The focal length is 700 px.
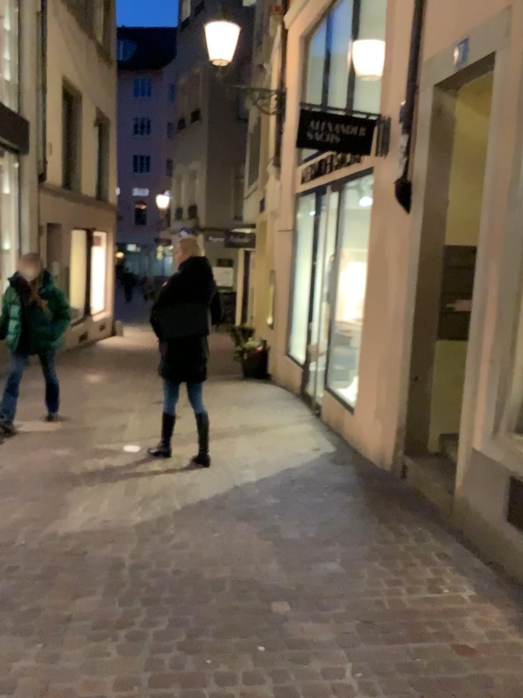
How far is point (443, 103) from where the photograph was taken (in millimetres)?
4687

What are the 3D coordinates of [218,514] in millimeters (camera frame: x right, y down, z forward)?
(-258, 1005, 4211)

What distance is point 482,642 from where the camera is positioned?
2.70m

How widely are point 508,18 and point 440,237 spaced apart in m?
1.61

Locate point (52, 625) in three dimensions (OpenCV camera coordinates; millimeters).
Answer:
(-827, 1095, 2755)

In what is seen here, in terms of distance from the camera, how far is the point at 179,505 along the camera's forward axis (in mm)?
4369

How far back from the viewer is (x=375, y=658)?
101 inches

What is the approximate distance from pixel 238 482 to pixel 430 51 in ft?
10.6

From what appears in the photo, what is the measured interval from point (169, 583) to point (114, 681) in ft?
2.67

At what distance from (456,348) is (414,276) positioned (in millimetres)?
587

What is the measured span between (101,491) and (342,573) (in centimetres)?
185

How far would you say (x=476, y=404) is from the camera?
3.87 meters

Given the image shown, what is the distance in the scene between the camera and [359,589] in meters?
3.18

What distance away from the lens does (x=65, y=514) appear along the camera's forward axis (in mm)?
4063

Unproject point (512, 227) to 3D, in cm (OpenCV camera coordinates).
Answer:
(128, -62, 356)

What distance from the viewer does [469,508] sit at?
3.84 metres

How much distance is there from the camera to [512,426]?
3622mm

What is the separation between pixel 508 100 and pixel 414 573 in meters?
2.43
